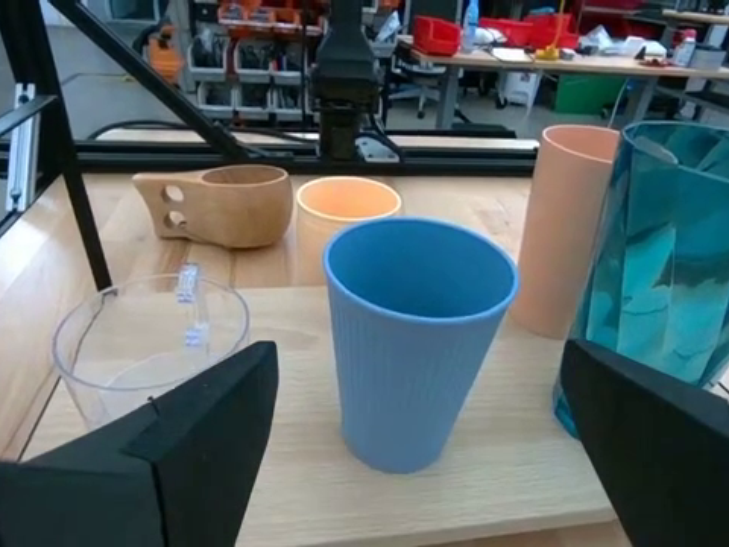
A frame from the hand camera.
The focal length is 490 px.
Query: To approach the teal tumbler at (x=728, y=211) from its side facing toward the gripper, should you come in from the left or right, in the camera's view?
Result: left
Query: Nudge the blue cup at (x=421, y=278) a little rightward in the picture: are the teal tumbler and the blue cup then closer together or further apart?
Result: closer together
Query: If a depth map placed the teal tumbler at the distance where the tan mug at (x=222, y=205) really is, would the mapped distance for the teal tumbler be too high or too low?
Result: too high
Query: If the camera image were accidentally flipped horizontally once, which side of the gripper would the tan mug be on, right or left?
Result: right
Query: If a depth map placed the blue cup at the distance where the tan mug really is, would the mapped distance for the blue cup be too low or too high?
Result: too high
